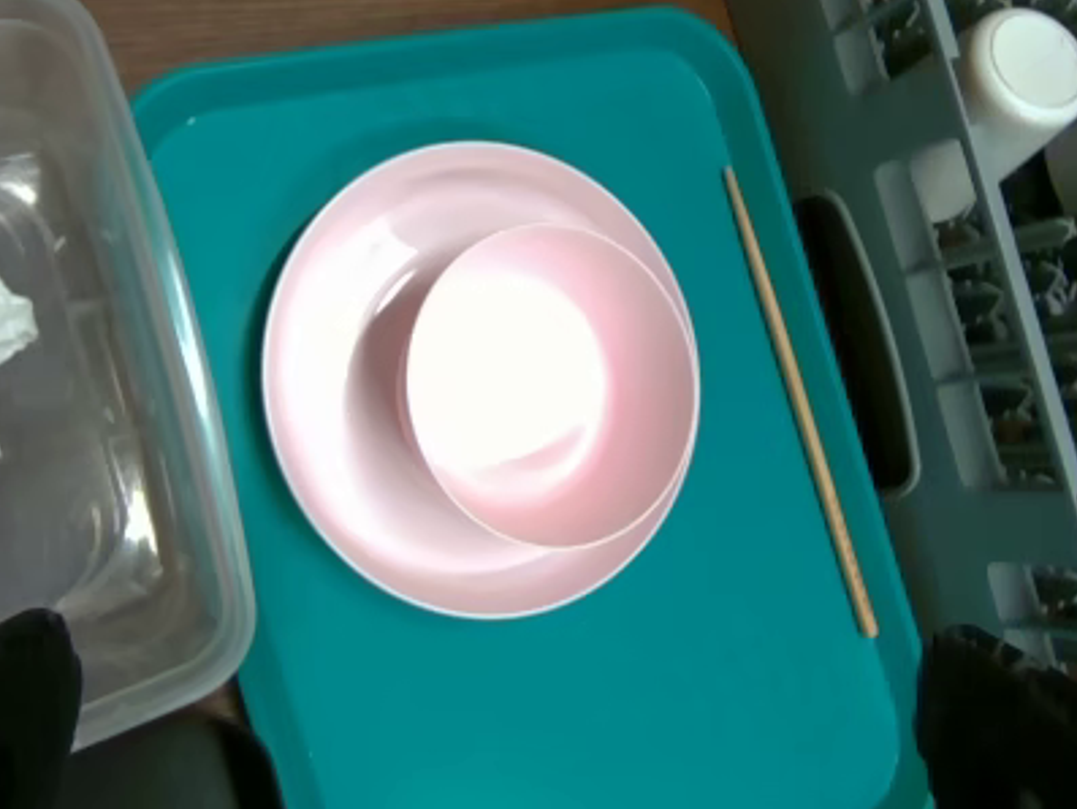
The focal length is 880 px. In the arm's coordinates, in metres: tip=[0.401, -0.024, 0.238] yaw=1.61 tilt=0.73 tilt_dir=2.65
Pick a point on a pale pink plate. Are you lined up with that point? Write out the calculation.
Pale pink plate: at (459, 191)
Spot straight below the gripper: (265, 560)
Offset right in the image ≈ 0.085 m
Offset up in the image ≈ 0.139 m
Image right, in the arm's axes = (cos(yaw), sin(yaw)) = (cos(1.61), sin(1.61)) = (-0.039, 0.999)
Image up, in the arm's axes = (-sin(yaw), cos(yaw)) = (-0.999, -0.039)
Move = offset right · image right + offset up · image up = 0.085 · (-0.039, 0.999) + 0.139 · (-0.999, -0.039) = (-0.142, 0.079) m
Goal = tip + move = (0.401, -0.024) + (-0.142, 0.079) = (0.259, 0.055) m
Length of the move = √((-0.142)² + 0.079²) = 0.162 m
Lined up (within 0.02 m)? 0.162 ≥ 0.02, so no
